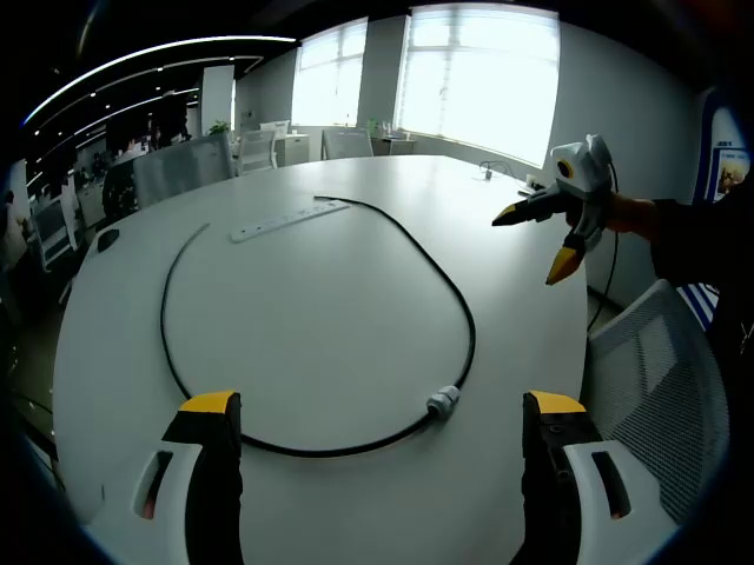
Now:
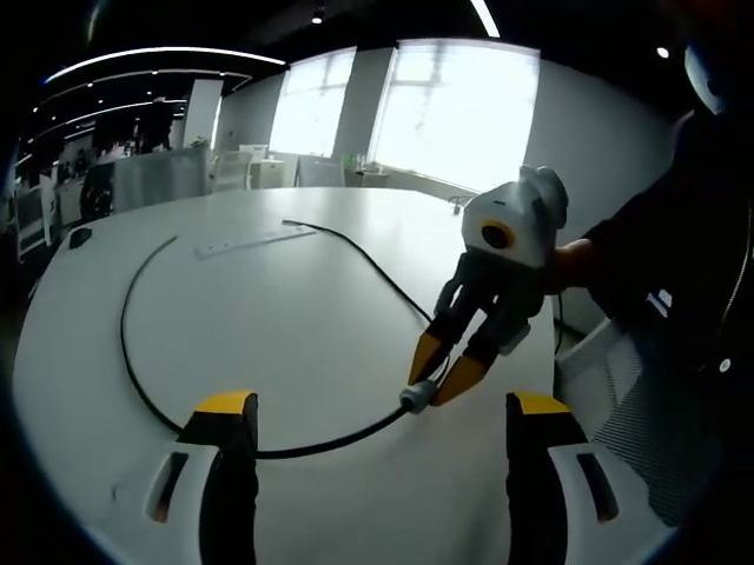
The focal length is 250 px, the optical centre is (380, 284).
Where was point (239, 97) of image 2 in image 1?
[253, 78]
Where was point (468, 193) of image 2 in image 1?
[499, 157]
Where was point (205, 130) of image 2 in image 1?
[222, 114]
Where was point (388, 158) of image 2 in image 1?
[414, 124]
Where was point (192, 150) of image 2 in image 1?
[212, 136]
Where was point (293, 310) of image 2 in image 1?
[331, 288]
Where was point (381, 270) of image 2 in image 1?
[415, 242]
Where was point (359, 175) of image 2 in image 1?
[387, 143]
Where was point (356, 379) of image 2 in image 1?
[393, 356]
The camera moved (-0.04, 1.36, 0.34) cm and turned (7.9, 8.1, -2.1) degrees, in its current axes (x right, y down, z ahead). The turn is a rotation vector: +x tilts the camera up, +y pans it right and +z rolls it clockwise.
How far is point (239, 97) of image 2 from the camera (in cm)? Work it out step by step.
Same point in image 1: (253, 78)
Lens distortion: too large to triangulate
Depth ≈ 411.3 cm
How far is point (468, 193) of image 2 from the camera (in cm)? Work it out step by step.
Same point in image 1: (499, 157)
Lens distortion: too large to triangulate
Depth ≈ 230.5 cm
